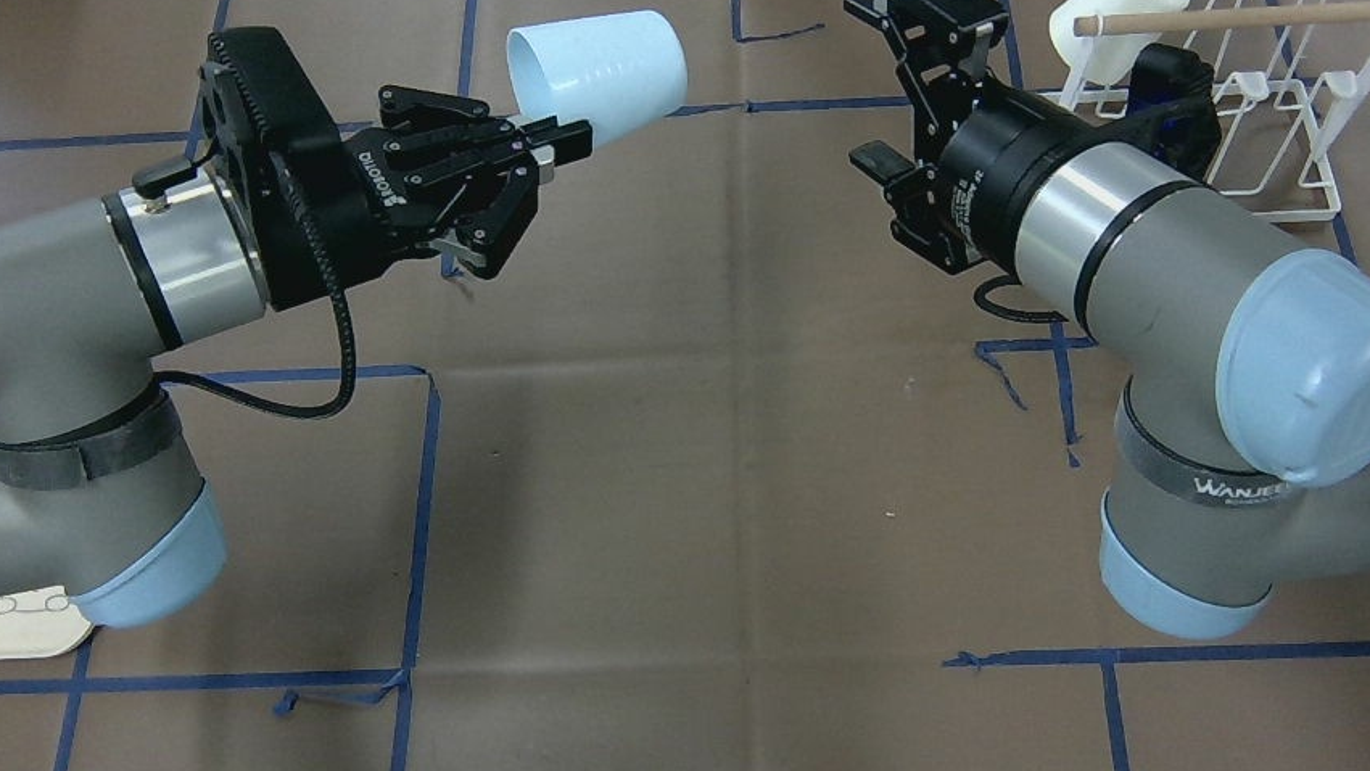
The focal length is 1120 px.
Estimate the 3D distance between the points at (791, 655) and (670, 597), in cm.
9.5
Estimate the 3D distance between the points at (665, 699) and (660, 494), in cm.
14.8
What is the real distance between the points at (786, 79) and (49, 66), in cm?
68.5
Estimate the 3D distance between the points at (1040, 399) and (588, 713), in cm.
40.8
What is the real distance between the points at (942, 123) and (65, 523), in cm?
44.6
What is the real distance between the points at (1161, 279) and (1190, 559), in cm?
12.7
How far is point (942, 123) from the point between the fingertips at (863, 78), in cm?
9.4
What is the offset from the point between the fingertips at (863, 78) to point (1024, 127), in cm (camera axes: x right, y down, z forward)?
5.4, 5.6, -12.9
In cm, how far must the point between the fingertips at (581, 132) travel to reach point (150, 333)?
23.8
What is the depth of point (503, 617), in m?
0.81
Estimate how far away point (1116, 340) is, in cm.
45.0
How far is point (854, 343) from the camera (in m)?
0.88
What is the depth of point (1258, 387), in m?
0.39
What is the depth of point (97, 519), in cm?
51.0
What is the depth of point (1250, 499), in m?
0.45
